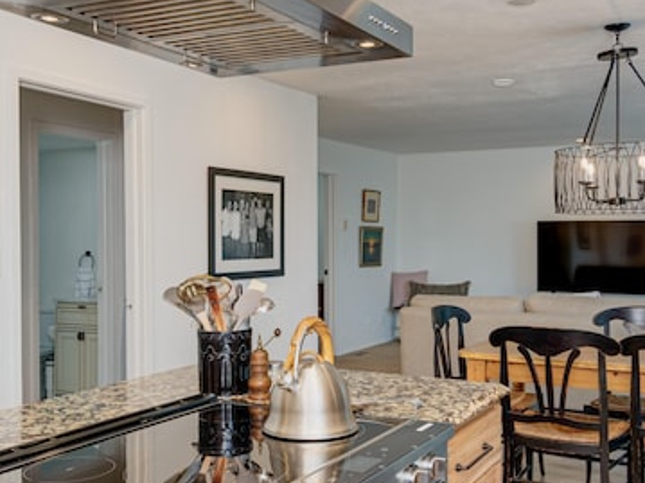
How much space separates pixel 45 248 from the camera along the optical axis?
6128 mm

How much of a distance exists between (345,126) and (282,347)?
272 centimetres

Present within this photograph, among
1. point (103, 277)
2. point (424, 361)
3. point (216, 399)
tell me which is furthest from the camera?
point (424, 361)

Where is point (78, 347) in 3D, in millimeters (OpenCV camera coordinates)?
(-1684, 731, 5401)

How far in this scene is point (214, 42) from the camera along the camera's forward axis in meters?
1.84

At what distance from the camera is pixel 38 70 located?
11.6 feet

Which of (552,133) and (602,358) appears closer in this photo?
(602,358)

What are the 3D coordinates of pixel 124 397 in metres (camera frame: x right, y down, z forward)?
(-0.53, 0.42, 2.11)

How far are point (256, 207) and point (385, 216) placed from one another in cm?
488

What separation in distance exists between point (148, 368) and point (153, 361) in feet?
0.17

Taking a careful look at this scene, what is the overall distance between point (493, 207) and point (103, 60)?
6.66m

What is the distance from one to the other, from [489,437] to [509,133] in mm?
6473

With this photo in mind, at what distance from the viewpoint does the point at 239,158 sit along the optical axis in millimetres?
5021

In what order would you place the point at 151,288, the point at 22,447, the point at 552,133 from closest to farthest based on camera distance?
the point at 22,447 → the point at 151,288 → the point at 552,133

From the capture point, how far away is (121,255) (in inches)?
195

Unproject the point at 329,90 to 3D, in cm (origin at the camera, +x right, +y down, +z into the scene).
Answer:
(5, -108, 569)

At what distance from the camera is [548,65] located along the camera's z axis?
193 inches

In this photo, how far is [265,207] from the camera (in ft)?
17.3

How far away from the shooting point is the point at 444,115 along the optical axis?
6.90 meters

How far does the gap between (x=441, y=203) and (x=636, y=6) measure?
637 cm

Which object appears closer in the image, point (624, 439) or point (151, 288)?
point (624, 439)

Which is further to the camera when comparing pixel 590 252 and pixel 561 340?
pixel 590 252

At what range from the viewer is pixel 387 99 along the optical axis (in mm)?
6050
